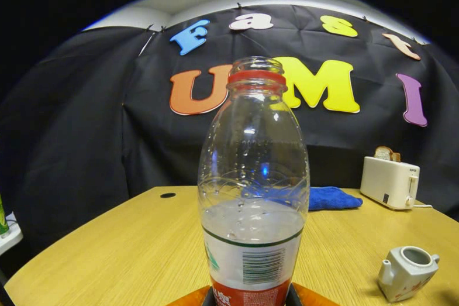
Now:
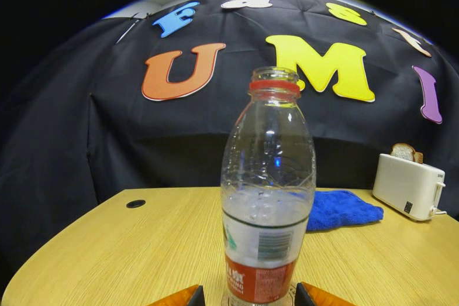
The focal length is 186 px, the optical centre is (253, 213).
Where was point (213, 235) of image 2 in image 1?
hidden
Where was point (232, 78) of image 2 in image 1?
hidden
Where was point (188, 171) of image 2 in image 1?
hidden
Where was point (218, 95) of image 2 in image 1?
hidden
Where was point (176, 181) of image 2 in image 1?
hidden
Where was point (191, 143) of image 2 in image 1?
hidden
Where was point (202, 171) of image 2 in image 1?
hidden
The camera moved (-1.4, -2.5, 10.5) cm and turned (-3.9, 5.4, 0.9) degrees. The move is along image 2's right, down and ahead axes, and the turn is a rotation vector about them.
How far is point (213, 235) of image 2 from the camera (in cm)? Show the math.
In image 1: hidden, so can't triangulate
Depth by eye ≈ 30.7 cm
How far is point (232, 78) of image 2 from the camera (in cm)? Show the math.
In image 1: hidden, so can't triangulate
Depth by eye ≈ 40.1 cm
